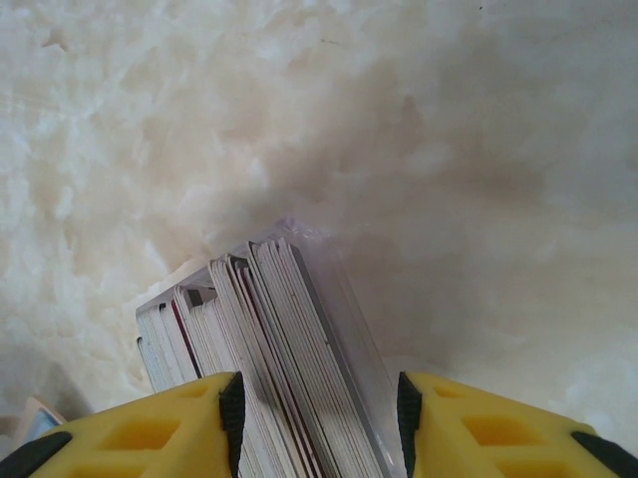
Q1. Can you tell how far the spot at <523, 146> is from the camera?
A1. around 13.8 cm

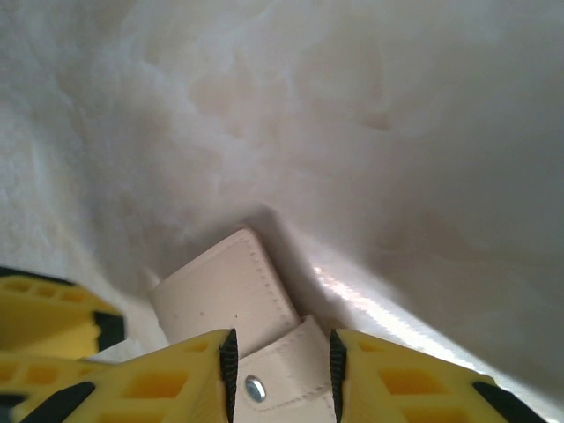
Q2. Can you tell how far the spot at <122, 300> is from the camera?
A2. around 21.3 cm

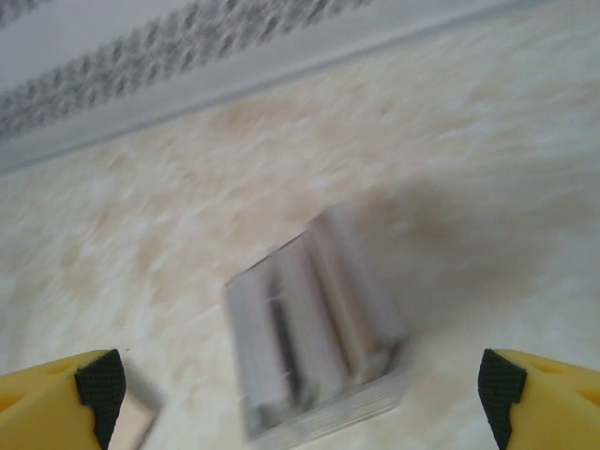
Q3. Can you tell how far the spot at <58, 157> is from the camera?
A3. around 60.6 cm

